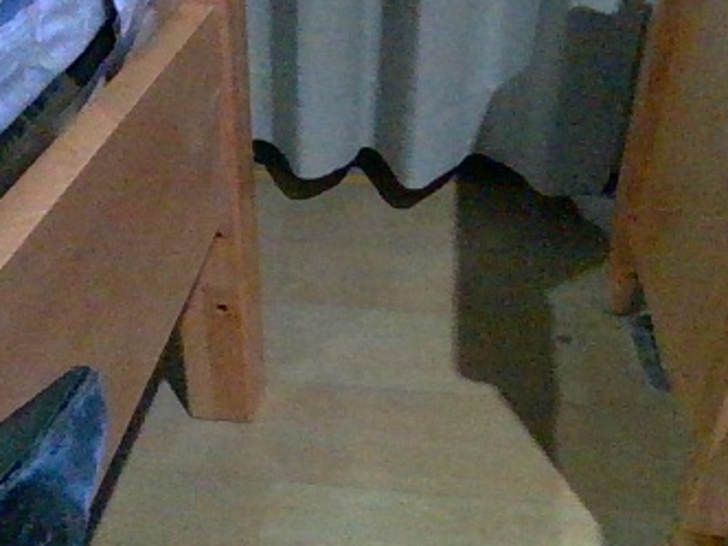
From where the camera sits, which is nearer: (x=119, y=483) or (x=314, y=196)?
(x=119, y=483)

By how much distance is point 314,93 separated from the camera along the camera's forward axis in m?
1.018

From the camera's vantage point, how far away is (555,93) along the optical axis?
1.013m

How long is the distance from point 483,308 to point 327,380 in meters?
0.202

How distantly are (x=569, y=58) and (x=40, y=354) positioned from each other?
0.782 meters

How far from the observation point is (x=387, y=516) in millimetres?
719

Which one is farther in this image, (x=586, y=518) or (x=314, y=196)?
(x=314, y=196)

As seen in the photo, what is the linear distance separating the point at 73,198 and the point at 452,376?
1.799 feet

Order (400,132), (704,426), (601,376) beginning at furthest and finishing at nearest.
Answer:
(400,132)
(601,376)
(704,426)

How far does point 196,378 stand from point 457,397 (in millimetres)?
245

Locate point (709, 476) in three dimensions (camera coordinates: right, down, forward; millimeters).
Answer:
(224, 132, 572)

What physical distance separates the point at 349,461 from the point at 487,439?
0.412 ft

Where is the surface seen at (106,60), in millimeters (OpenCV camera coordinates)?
(-139, -115, 466)

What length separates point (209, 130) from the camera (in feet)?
1.827

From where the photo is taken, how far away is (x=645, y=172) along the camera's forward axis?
2.474 feet

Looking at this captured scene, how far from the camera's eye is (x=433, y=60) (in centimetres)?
98.8

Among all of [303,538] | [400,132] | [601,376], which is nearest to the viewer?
[303,538]

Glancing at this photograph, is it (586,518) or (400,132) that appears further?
(400,132)

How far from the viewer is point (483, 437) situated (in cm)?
79.1

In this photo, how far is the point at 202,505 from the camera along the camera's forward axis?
2.381ft

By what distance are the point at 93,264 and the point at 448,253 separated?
688mm

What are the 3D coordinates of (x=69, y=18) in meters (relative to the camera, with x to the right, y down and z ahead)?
(-0.144, -0.124, 0.420)

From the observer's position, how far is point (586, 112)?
3.370 ft
